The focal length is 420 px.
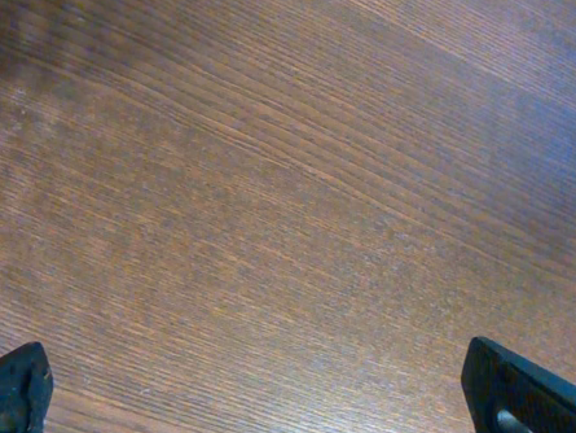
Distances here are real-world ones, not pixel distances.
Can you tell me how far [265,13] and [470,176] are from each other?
15.0 cm

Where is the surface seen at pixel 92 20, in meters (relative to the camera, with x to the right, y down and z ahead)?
(-0.103, -0.103, 0.213)

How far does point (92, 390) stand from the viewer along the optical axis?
198 mm

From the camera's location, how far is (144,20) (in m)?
0.219

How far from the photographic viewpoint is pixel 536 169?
0.262 metres

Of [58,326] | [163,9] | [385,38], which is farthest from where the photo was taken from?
[385,38]

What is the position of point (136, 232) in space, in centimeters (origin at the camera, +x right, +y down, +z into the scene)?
(-7.7, 0.8, 20.9)

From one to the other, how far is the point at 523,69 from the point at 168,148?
0.723ft

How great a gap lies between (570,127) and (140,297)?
27.4 centimetres

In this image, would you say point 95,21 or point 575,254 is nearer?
point 95,21

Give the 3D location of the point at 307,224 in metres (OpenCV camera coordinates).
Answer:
(0.010, 0.005, 0.228)

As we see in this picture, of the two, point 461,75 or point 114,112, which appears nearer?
point 114,112

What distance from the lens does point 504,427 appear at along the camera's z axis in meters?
0.083

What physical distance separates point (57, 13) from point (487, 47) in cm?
24.7

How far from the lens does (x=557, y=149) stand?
10.49 inches

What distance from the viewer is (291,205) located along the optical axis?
227 mm

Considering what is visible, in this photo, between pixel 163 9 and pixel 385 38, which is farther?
pixel 385 38

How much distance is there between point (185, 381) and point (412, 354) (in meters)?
0.122

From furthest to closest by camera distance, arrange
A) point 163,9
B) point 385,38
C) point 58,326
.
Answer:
point 385,38 > point 163,9 > point 58,326

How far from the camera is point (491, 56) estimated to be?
0.861 feet

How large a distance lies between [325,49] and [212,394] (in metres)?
0.196

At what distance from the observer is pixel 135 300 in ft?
0.675

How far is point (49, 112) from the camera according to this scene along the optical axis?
0.204 meters
